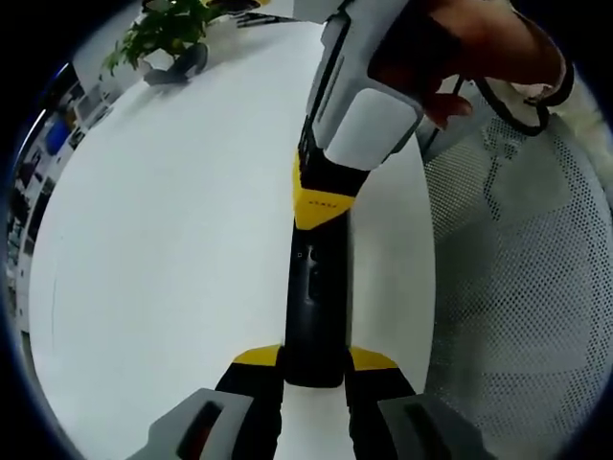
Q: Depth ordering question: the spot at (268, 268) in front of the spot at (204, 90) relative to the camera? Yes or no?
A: yes
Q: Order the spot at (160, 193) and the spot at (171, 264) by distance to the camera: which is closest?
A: the spot at (171, 264)
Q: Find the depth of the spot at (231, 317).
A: 0.132 m
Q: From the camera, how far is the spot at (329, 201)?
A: 0.095 m
